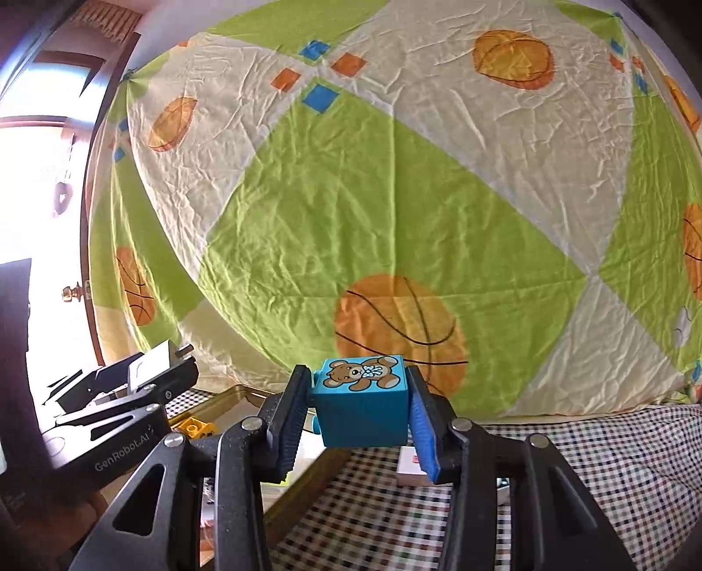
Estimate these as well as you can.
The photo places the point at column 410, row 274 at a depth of 0.278 m.
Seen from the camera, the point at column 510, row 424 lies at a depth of 0.297 m.
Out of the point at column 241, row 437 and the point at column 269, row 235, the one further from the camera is the point at column 269, row 235.
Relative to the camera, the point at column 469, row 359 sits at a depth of 0.276 m.
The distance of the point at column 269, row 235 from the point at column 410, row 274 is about 0.174 m.
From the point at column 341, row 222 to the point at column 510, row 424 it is 0.342 m.
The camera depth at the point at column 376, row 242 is 0.280 m.
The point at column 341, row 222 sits 0.286 m from the camera.
